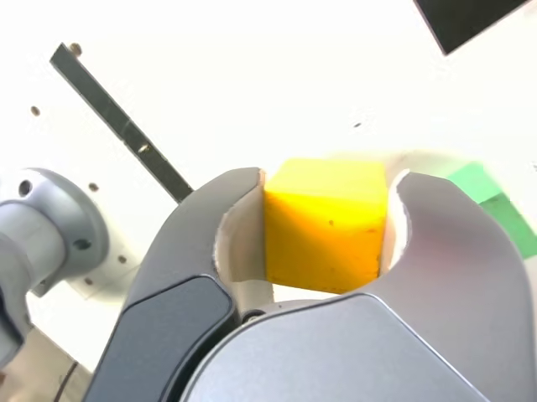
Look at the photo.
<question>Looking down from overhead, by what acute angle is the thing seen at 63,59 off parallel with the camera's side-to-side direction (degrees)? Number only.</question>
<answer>50</answer>
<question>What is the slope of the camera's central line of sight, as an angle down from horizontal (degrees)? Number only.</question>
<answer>59</answer>
